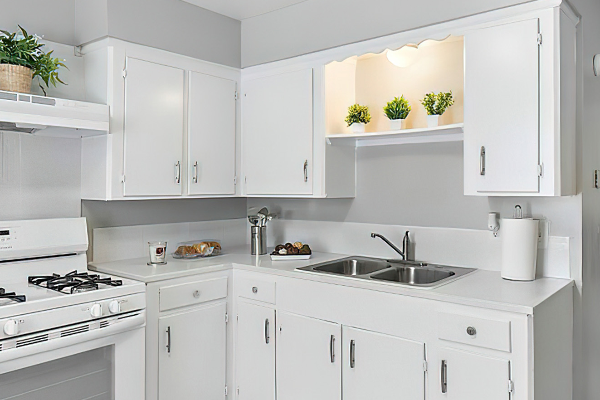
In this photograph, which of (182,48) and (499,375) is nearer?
(499,375)

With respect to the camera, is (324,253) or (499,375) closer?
(499,375)

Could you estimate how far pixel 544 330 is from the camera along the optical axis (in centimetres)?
209

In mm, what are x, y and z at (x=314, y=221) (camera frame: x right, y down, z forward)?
(114, 146, 3722)

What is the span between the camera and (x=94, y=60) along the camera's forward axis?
10.2ft

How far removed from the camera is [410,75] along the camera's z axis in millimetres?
3186

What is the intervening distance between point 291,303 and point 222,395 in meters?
0.77

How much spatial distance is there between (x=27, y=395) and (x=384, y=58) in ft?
8.42

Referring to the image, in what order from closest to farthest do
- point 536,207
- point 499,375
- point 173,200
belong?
point 499,375 < point 536,207 < point 173,200

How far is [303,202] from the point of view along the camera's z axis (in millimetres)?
3774

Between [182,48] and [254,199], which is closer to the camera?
[182,48]

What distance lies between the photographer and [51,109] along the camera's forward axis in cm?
267

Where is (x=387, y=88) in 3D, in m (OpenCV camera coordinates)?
(0.56, -0.71, 3.30)

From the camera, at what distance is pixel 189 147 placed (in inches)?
133

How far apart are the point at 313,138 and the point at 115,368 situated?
163 cm

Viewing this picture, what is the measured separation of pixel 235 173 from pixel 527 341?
2.24 meters

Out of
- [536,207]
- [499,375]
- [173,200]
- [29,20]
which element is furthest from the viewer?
[173,200]

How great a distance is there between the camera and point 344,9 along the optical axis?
3.00 meters

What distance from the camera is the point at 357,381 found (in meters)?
2.59

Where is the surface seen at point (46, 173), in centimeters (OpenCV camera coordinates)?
(-138, -15, 309)

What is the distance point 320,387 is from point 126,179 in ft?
5.09

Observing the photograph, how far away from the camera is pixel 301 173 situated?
3.32 m

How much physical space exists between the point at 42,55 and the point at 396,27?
6.01 feet
